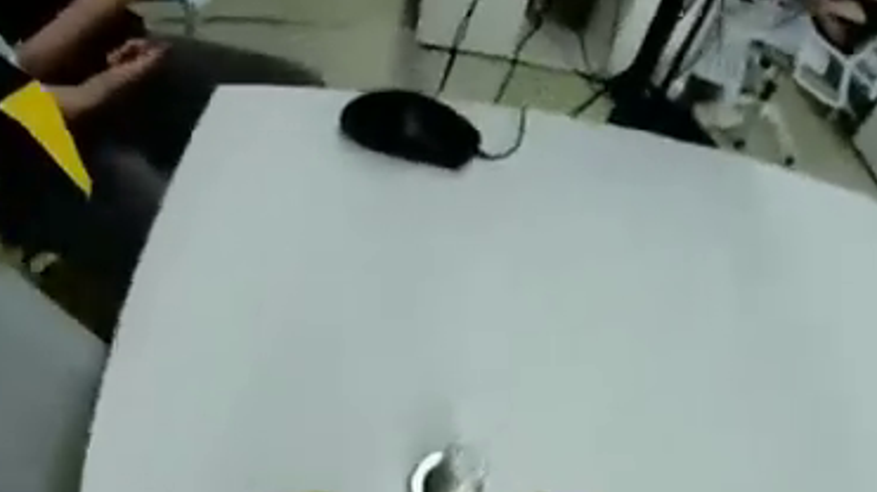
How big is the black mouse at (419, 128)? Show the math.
True size ≈ 11.2 cm
Edges: (342, 109), (478, 143)
Size in the image = √((478 - 342)² + (143 - 109)²) = 140 px
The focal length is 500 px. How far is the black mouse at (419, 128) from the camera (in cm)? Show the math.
Depth = focal length × true size / size in the image = 500 × 11.2 / 140 = 40.0 cm
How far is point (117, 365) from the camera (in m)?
0.262
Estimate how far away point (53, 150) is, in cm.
13.0
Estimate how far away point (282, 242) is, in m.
0.327
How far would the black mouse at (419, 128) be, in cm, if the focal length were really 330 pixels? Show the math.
Depth = focal length × true size / size in the image = 330 × 11.2 / 140 = 26.4 cm
